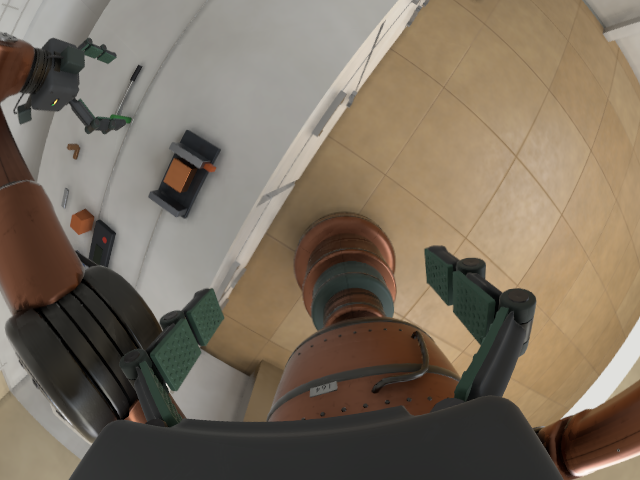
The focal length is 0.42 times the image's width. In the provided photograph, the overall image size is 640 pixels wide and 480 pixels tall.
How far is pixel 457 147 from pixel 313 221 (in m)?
0.909

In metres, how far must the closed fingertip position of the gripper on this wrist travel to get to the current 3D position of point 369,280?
0.730

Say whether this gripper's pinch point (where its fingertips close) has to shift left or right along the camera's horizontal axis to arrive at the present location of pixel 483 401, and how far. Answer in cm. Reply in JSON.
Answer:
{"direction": "right", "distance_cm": 3.0}

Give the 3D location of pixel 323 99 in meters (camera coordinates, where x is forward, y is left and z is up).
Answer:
(0.482, -0.007, 0.276)

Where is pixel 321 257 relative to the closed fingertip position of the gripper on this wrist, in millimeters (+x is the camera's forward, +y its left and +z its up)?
(862, -7, -37)

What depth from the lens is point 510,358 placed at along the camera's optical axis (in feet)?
0.218

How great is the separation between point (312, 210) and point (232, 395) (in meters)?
1.286

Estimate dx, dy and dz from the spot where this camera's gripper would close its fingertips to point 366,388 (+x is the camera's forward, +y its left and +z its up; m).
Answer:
(0.172, -0.067, -0.181)

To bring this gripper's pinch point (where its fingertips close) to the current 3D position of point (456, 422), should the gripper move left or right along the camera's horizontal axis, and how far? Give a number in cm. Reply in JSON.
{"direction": "right", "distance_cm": 2.3}

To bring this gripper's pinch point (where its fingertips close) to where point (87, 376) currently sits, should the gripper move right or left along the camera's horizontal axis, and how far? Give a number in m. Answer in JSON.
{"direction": "left", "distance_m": 0.125}

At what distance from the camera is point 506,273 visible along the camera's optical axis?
1500mm

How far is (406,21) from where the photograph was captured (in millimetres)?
895

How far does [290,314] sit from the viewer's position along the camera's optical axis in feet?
5.248

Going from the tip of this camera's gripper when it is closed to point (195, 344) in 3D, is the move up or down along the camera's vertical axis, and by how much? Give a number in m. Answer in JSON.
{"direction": "down", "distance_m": 0.029}

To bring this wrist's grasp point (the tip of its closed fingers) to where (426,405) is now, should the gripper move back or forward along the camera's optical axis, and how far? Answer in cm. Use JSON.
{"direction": "forward", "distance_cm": 12.6}

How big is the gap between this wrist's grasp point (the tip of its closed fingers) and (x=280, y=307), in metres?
1.489

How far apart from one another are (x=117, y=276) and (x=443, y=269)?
0.203 meters

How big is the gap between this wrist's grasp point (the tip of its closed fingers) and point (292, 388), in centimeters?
32.8

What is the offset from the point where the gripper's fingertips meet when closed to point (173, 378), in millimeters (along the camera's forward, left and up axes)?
(-62, 70, -38)

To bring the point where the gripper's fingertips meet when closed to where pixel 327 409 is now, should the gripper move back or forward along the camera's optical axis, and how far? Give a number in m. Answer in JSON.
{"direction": "forward", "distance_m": 0.153}
